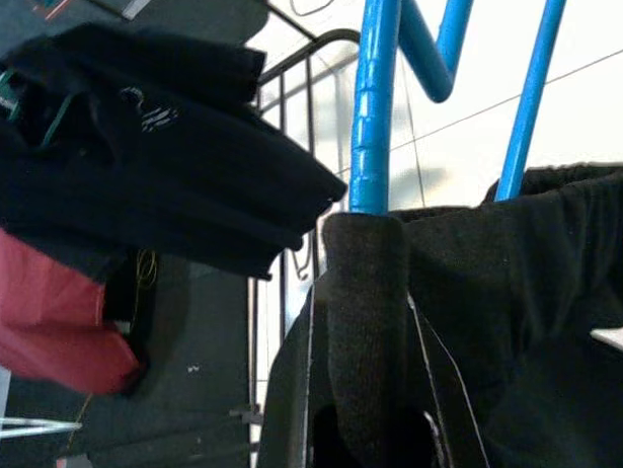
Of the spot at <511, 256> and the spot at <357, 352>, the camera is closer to the spot at <357, 352>.
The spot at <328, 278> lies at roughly 2.8 inches from the camera.
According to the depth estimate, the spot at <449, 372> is 2.7 inches from the camera.
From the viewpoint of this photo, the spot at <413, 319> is 3.0 inches away.
